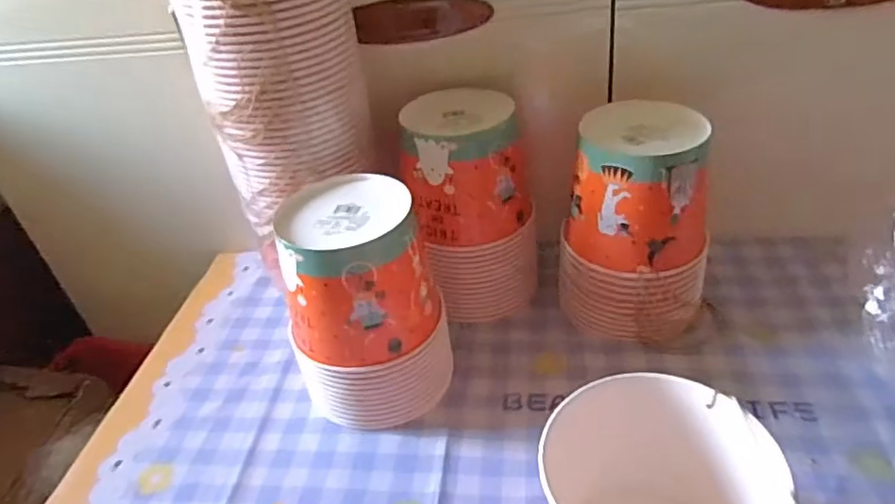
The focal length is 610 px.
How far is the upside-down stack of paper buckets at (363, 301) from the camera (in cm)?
62.4
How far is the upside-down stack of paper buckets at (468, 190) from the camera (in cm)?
73.4
